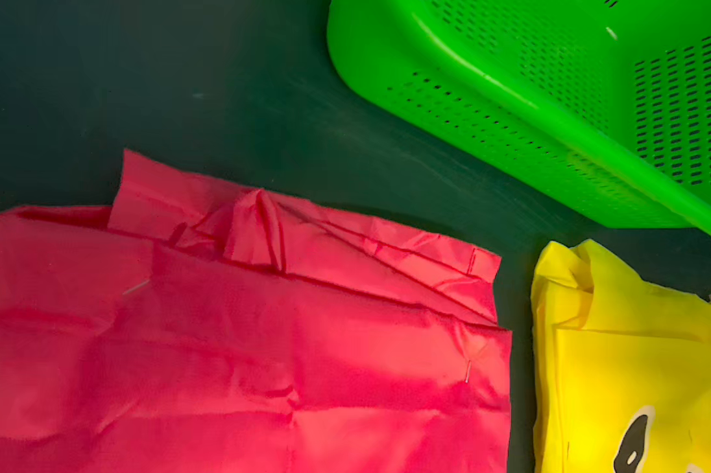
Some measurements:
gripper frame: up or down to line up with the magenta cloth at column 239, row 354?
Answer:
down
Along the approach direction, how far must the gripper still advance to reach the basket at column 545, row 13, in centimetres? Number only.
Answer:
33.2
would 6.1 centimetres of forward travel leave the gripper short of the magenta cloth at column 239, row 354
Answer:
Yes
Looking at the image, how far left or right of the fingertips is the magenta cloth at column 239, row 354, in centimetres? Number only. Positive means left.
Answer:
+3.6
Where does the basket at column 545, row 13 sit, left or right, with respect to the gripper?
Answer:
right
